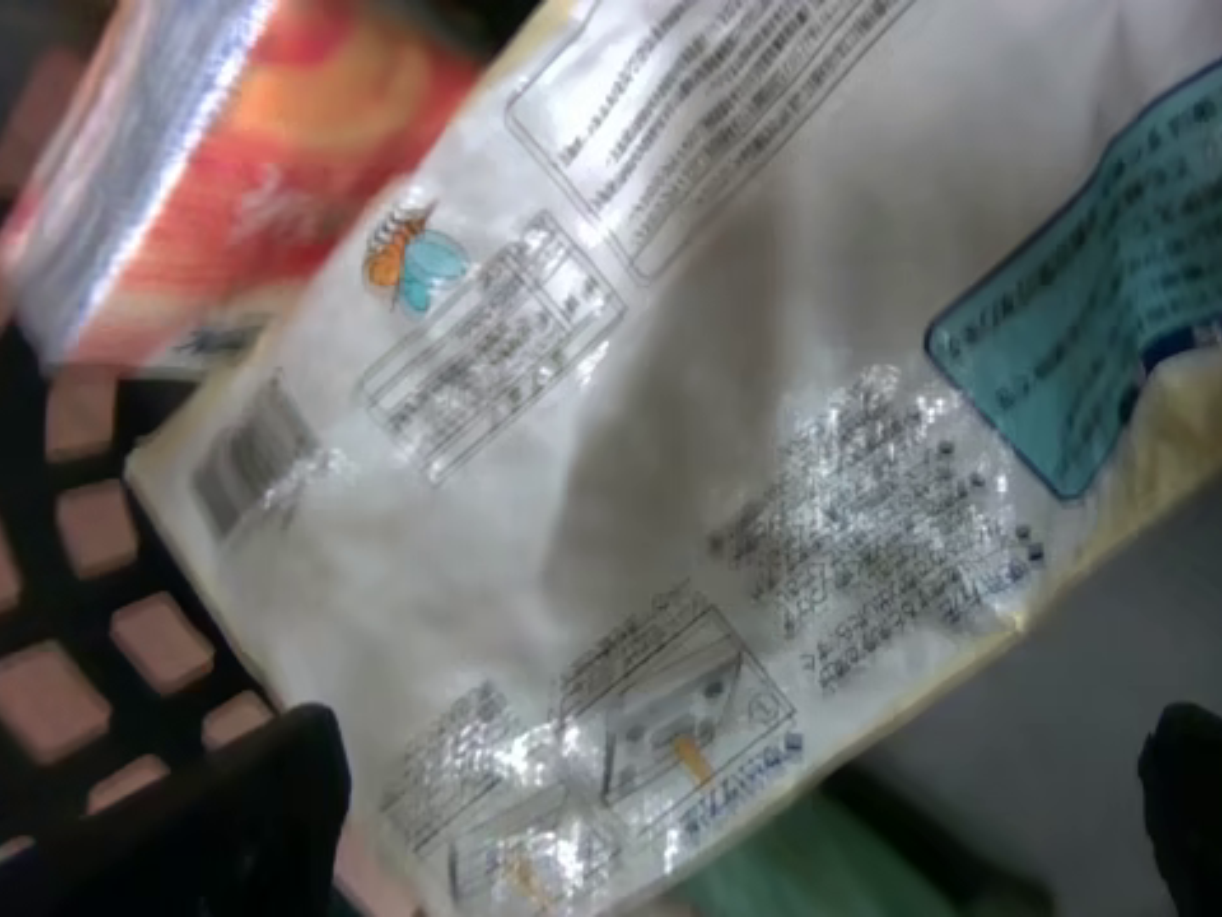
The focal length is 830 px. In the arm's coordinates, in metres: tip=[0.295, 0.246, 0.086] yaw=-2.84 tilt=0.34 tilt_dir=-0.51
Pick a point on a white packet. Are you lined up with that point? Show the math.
White packet: at (637, 487)
Spot straight below the gripper: (768, 667)
Error right in the image ≈ -0.021 m
Error up in the image ≈ 0.024 m
Image right, in the arm's axes = (cos(yaw), sin(yaw)) = (cos(-2.84), sin(-2.84)) = (-0.955, -0.297)
Image up, in the arm's axes = (-sin(yaw), cos(yaw)) = (0.297, -0.955)
Move = error right * image right + error up * image up = -0.021 * (-0.955, -0.297) + 0.024 * (0.297, -0.955) = (0.027, -0.017) m
New position = tip + move = (0.295, 0.246) + (0.027, -0.017) = (0.322, 0.229) m
Length of the move = sqrt(0.027^2 + (-0.017)^2) = 0.032 m
Lined up (within 0.02 m)? 0.032 >= 0.02, so no
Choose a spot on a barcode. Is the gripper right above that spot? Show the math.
Barcode: at (263, 447)
Spot straight below the gripper: (768, 667)
Error right in the image ≈ -0.084 m
Error up in the image ≈ 0.027 m
Image right, in the arm's axes = (cos(yaw), sin(yaw)) = (cos(-2.84), sin(-2.84)) = (-0.955, -0.297)
Image up, in the arm's axes = (-sin(yaw), cos(yaw)) = (0.297, -0.955)
Move = error right * image right + error up * image up = -0.084 * (-0.955, -0.297) + 0.027 * (0.297, -0.955) = (0.088, -0.001) m
New position = tip + move = (0.295, 0.246) + (0.088, -0.001) = (0.383, 0.245) m
Length of the move = sqrt(0.088^2 + (-0.001)^2) = 0.088 m
Lined up (within 0.02 m)? 0.088 >= 0.02, so no
